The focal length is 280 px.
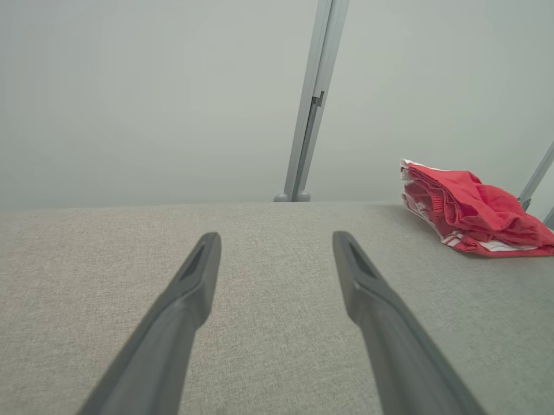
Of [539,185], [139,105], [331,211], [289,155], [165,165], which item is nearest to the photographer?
[331,211]

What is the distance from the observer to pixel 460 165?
943 millimetres

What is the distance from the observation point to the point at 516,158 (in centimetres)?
101.2

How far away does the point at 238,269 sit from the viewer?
27.8 centimetres

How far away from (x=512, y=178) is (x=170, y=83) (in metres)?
1.230

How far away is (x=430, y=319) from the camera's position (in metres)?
0.249

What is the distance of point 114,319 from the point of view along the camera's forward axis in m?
0.210

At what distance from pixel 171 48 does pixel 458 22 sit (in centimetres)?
70.1

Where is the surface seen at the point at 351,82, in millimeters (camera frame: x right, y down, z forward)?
(184, -307, 704)

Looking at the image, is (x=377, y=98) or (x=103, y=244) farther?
(x=377, y=98)

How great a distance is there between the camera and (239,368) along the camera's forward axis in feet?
0.620

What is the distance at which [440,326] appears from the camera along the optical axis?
0.244 meters

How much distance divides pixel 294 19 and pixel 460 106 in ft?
1.851

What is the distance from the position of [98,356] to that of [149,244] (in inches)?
5.25

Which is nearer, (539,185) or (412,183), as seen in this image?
(412,183)

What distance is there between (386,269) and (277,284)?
0.128 meters

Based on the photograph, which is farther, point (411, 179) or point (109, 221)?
point (411, 179)

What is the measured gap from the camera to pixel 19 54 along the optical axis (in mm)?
488

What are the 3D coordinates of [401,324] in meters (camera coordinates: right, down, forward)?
(0.030, 0.028, 0.065)

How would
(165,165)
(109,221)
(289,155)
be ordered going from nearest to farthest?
1. (109,221)
2. (165,165)
3. (289,155)

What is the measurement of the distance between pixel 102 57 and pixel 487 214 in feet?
2.247

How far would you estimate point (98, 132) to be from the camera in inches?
22.86

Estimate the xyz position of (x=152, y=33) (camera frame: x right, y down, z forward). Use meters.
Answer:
(-0.233, -0.325, 0.536)
